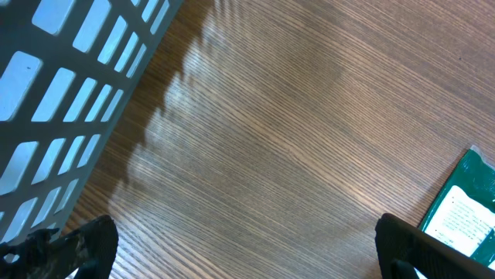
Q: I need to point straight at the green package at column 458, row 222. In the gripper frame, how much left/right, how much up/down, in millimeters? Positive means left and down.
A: [-200, 101]
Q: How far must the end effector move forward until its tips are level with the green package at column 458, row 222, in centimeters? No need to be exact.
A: 11
